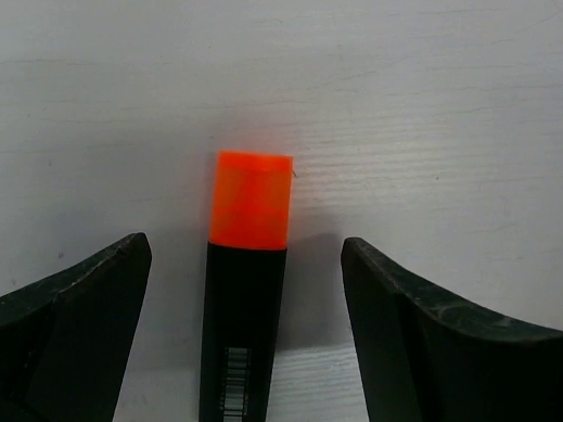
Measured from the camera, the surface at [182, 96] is 151 millimeters away.
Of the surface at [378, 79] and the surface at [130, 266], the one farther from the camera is the surface at [378, 79].
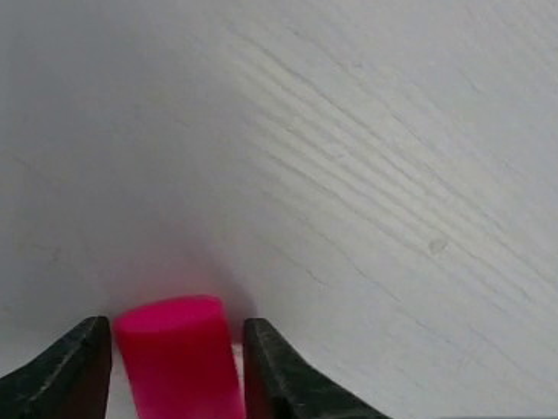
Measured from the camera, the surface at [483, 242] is 153 millimeters away.
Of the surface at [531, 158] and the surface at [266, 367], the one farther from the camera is the surface at [531, 158].
